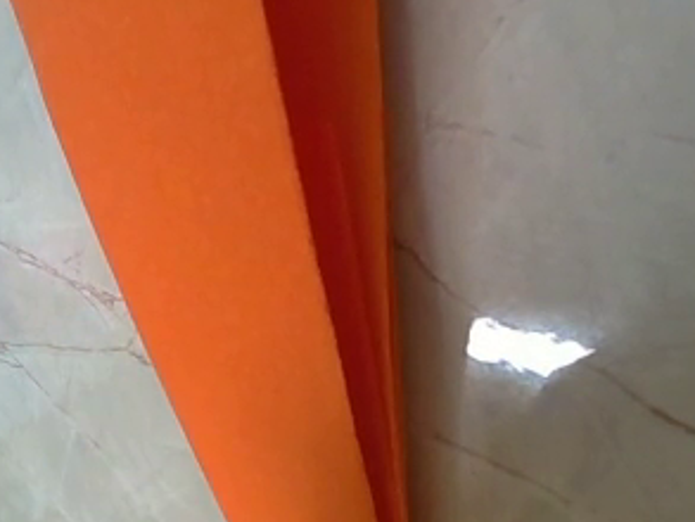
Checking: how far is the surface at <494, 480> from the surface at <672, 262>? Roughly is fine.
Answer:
Roughly 2 cm.
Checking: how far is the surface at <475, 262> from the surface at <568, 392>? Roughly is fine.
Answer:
Roughly 1 cm.
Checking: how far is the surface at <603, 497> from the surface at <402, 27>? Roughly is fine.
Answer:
Roughly 3 cm.
